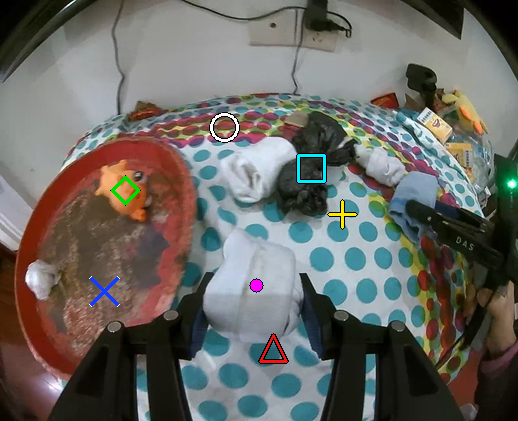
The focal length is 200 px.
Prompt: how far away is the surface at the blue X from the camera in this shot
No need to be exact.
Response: 16 centimetres.

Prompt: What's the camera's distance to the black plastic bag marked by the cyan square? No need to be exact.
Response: 18 centimetres.

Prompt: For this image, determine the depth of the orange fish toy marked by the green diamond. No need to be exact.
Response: 16 centimetres.

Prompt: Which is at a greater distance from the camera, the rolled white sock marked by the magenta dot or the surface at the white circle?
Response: The surface at the white circle.

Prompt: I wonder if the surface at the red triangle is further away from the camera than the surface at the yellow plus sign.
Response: No.

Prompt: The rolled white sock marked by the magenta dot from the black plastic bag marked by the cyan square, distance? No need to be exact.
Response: 13 centimetres.

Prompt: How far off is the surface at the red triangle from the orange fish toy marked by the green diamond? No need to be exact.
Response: 20 centimetres.

